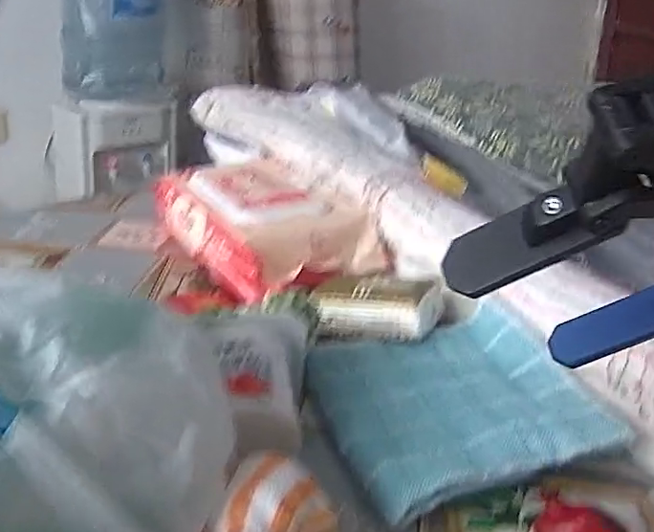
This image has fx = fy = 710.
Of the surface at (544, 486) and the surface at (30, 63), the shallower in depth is the surface at (544, 486).
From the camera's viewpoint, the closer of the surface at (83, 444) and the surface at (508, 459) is the surface at (83, 444).
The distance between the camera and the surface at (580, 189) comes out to 17.9 cm.
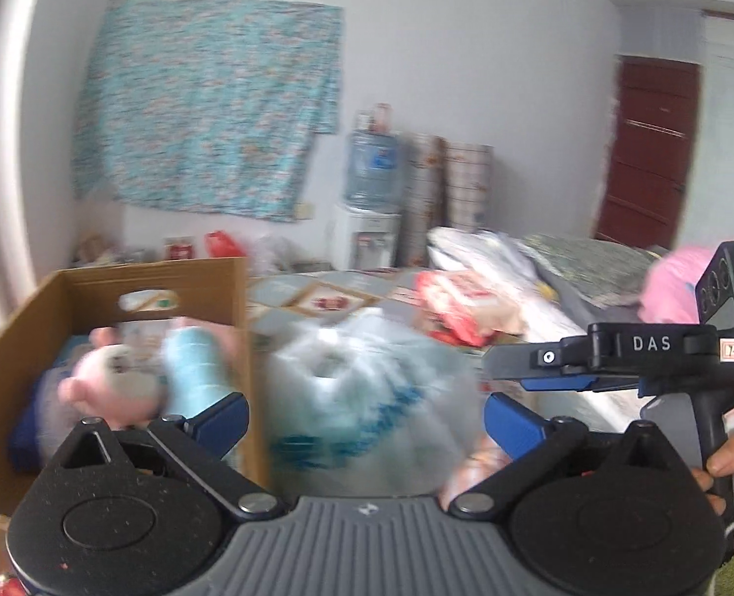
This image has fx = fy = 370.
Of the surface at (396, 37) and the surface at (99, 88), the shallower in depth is the surface at (99, 88).
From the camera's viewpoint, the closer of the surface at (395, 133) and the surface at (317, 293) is the surface at (317, 293).
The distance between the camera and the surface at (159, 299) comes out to 41.4 cm.
